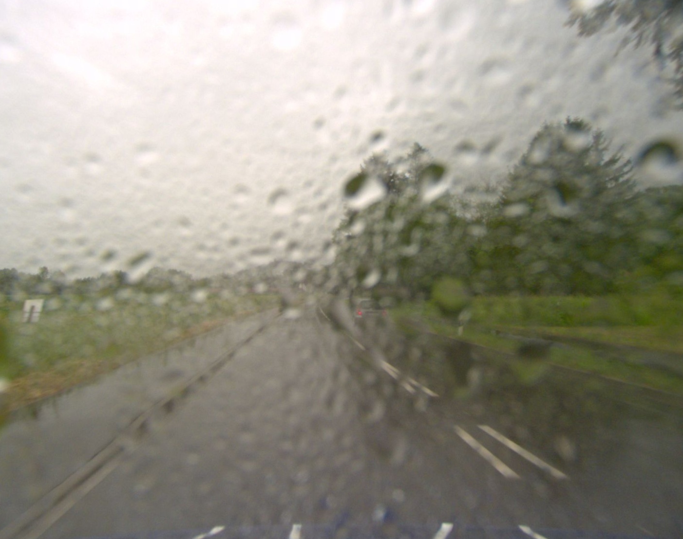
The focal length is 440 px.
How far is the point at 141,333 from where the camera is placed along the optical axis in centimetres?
1267

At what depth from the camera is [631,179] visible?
180 feet

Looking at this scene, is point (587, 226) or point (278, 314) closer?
point (278, 314)

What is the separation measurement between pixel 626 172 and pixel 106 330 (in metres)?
58.0

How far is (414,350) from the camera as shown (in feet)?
42.3

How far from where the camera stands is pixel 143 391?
706 cm

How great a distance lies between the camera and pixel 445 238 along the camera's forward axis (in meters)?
48.7

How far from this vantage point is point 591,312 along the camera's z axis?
25.8m

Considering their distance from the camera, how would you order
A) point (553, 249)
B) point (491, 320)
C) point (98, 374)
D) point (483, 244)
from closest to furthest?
point (98, 374) < point (491, 320) < point (553, 249) < point (483, 244)

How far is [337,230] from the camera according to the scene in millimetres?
52907

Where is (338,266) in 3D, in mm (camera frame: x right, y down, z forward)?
(-866, -314, 62515)

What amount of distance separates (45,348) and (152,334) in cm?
534

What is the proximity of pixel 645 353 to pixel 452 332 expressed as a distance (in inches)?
271

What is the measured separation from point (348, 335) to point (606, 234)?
4280 cm

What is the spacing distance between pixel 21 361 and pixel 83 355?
6.50 feet

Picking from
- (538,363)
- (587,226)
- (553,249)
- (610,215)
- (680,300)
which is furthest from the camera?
(610,215)

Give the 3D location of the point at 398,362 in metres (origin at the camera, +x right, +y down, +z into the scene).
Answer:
(1.29, 2.24, 10.61)

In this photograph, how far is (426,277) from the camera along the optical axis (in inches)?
1949

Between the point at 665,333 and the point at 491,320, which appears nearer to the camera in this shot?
the point at 665,333

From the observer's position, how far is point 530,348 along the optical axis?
41.2 feet

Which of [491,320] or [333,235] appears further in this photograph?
[333,235]

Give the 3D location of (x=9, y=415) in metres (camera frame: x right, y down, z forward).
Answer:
(-4.50, 1.97, 5.43)

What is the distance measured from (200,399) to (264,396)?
1160 millimetres
